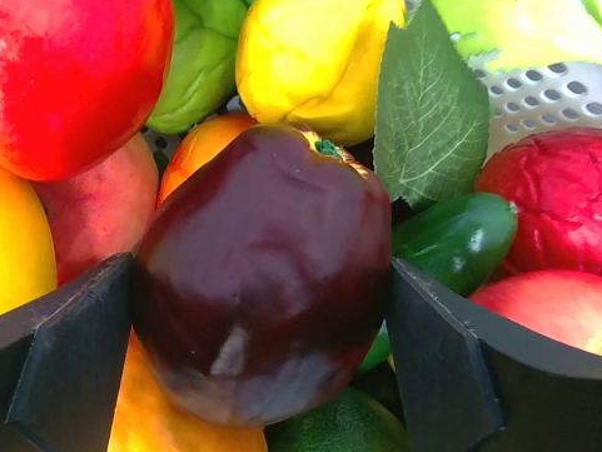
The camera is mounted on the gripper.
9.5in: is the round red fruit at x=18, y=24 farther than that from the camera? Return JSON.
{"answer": false}
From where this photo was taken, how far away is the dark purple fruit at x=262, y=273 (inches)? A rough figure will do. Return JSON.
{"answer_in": 4}
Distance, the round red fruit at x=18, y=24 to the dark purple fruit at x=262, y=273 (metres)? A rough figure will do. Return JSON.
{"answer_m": 0.08}
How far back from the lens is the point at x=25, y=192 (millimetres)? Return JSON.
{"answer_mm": 138}
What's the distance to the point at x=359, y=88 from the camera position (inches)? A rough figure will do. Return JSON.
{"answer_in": 6}
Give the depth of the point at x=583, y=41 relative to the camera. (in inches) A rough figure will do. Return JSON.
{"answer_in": 6}
